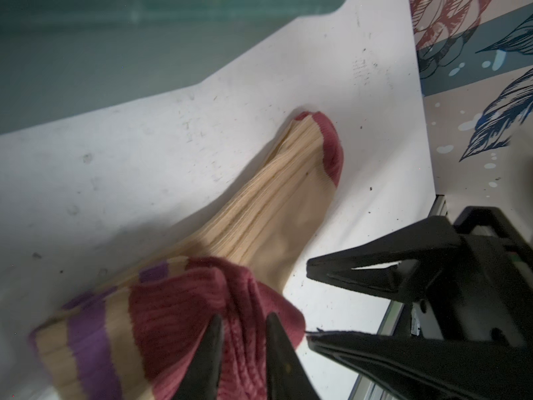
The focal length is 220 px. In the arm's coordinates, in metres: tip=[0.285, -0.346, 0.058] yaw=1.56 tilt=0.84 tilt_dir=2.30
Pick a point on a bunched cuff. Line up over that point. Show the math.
Bunched cuff: at (202, 312)
Spot straight below the gripper: (234, 322)
Gap right in the image: about -0.014 m
Gap up in the image: about 0.006 m
Image right, in the arm's axes = (cos(yaw), sin(yaw)) = (cos(1.56), sin(1.56)) = (0.011, 1.000)
Image up, in the arm's axes = (-sin(yaw), cos(yaw)) = (-1.000, 0.011)
Move = gap right * image right + gap up * image up = -0.014 * (0.011, 1.000) + 0.006 * (-1.000, 0.011) = (-0.006, -0.014) m
Goal = tip + move = (0.285, -0.346) + (-0.006, -0.014) = (0.279, -0.360) m
Distance to move = sqrt((-0.006)^2 + (-0.014)^2) = 0.015 m
Lined up before moving (within 0.02 m)? 0.015 < 0.02, so yes
